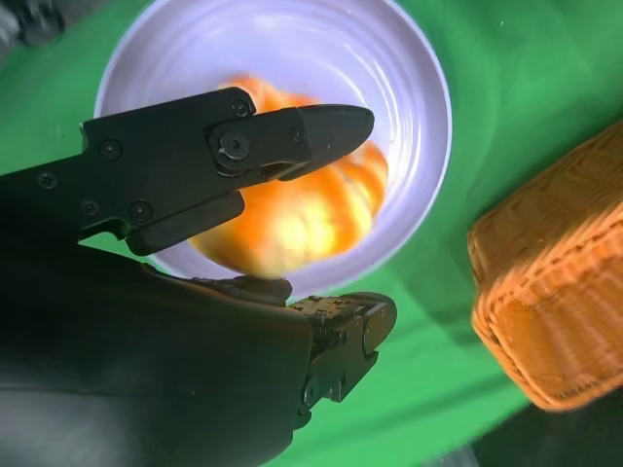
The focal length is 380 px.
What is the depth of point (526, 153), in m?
0.259
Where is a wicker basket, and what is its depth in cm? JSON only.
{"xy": [555, 303], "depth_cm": 31.5}
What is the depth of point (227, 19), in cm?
18.2
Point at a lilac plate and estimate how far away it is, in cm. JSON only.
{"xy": [293, 50], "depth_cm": 19.7}
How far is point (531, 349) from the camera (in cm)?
28.6
